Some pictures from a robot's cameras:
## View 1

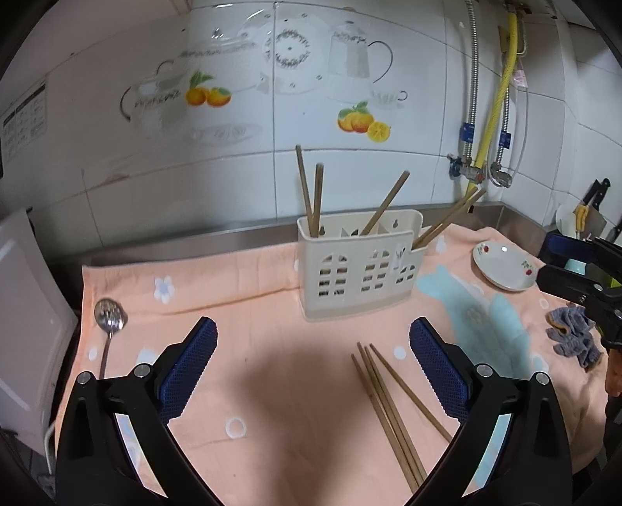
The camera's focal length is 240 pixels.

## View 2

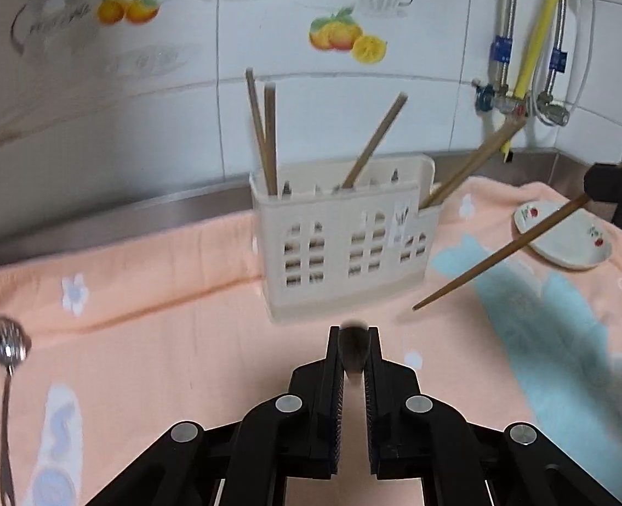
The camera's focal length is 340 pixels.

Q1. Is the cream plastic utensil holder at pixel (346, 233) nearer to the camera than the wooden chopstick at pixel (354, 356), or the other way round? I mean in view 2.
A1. The wooden chopstick

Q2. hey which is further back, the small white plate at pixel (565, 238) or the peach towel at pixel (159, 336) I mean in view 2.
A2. The small white plate

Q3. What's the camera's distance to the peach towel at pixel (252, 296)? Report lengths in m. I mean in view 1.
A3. 0.383m

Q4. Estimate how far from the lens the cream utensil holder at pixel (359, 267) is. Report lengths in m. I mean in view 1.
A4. 0.312m

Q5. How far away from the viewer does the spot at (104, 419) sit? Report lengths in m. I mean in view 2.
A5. 0.241m

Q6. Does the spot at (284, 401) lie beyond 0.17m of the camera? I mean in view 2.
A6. Nope

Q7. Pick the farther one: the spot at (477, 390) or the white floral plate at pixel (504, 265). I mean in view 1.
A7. The white floral plate at pixel (504, 265)

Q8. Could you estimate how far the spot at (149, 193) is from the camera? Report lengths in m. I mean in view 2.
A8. 0.346m

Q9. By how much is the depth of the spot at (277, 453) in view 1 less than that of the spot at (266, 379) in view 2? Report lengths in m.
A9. 0.105m

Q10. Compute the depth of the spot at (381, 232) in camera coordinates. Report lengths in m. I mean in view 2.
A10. 0.315m

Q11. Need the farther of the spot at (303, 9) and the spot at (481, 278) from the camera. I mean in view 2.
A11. The spot at (481, 278)

